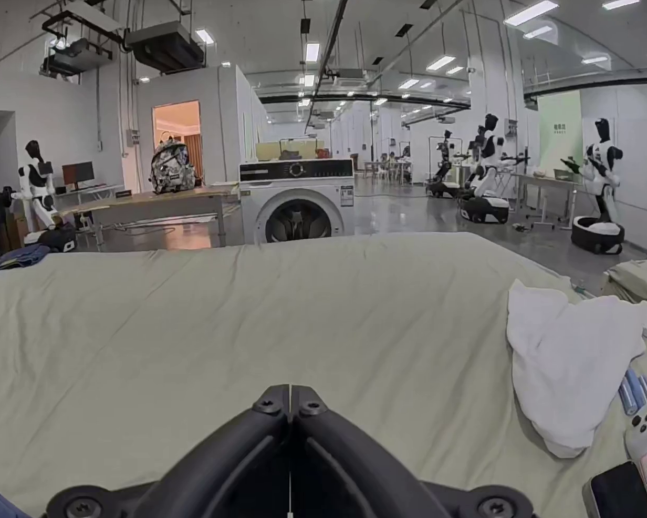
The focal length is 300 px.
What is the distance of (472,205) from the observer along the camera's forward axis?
3.84 meters

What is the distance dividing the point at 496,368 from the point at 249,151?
7177 millimetres

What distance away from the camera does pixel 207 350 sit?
425 millimetres

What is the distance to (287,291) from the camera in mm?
619

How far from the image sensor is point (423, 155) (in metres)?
7.00

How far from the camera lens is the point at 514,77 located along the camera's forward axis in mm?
4963

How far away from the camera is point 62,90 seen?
3.62 m

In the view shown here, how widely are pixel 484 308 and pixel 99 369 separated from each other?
67.6 centimetres

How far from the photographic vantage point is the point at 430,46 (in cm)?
660.6

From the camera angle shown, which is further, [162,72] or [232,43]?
[232,43]

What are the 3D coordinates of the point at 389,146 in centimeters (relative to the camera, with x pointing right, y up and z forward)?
(175.3, 287.4, 731.7)

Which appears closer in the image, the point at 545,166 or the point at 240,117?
the point at 545,166

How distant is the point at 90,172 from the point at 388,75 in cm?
778.2

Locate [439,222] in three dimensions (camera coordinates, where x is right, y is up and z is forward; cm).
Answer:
(171.2, 53.0, 417.6)

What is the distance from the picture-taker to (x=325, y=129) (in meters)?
7.27

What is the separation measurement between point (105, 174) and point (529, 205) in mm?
8550

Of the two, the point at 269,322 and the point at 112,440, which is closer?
the point at 112,440
